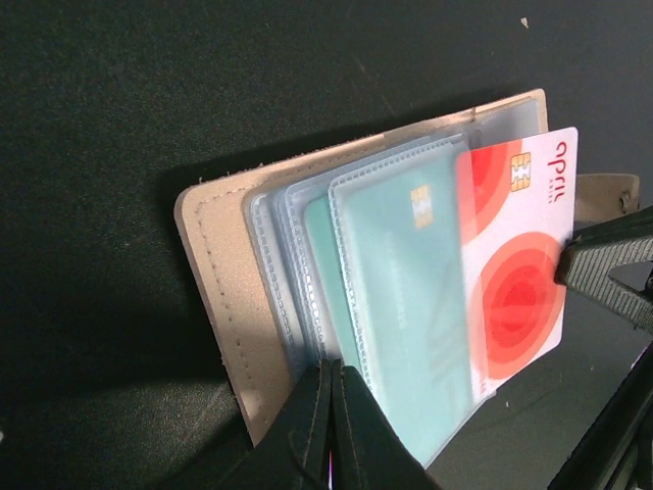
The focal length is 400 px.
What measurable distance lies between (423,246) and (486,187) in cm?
3.0

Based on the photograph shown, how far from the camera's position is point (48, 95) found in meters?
0.065

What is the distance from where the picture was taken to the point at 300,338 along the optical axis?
91 millimetres

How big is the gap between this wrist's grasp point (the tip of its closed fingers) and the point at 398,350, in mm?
22

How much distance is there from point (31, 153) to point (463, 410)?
13.4 centimetres

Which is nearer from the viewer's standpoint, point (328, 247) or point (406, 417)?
point (328, 247)

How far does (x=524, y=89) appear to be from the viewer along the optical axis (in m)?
0.169

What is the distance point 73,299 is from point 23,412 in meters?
0.019

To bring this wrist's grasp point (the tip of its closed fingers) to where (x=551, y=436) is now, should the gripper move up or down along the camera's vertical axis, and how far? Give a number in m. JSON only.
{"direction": "down", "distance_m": 0.064}

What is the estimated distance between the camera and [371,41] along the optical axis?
11.1 centimetres

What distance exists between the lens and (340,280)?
93 millimetres

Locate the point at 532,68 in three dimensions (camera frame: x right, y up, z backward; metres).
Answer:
(0.089, 0.078, -0.173)

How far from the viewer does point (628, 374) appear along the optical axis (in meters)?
0.289

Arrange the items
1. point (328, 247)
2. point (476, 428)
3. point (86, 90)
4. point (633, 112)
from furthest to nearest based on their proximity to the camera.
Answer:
1. point (633, 112)
2. point (476, 428)
3. point (328, 247)
4. point (86, 90)

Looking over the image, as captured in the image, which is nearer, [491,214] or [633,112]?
[491,214]

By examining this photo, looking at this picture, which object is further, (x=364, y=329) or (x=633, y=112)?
(x=633, y=112)

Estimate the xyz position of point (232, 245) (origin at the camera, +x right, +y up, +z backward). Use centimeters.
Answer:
(-1.9, 0.1, -8.1)

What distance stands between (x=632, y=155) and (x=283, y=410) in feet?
1.020

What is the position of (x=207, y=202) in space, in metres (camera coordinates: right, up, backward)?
(-0.024, 0.009, -0.079)

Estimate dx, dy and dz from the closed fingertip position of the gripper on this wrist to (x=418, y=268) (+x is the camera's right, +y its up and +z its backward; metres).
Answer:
(0.024, 0.027, -0.014)

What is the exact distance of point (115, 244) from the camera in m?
0.072

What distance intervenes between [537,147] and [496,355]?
71 mm

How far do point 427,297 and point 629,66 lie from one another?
0.260 meters

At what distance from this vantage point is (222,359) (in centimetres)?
8.4

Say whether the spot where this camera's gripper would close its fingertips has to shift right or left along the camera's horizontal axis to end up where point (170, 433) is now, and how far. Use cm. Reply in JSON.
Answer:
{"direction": "left", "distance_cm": 3.2}

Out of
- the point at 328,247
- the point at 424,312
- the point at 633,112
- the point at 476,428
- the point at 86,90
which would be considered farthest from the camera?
the point at 633,112

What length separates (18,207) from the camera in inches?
2.49
